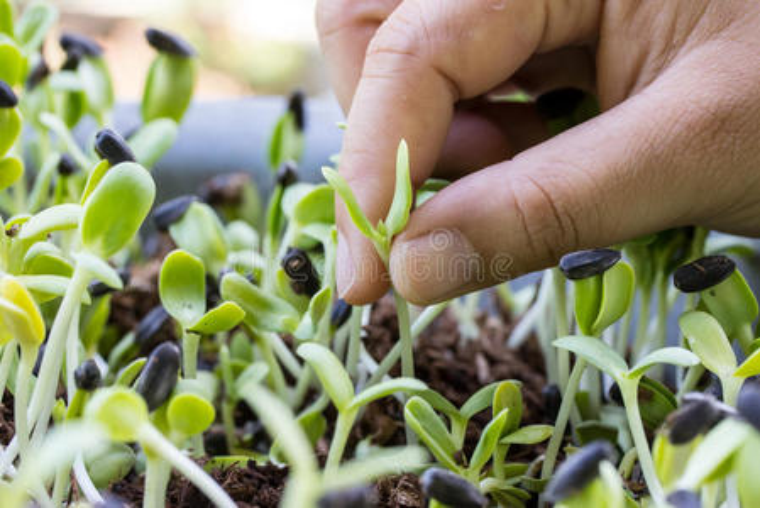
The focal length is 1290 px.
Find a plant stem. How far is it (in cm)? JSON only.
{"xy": [56, 349], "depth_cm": 21.0}
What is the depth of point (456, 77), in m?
0.260
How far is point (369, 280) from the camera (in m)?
0.238
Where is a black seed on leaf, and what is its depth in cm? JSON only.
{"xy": [159, 375], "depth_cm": 20.0}
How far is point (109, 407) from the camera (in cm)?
17.1
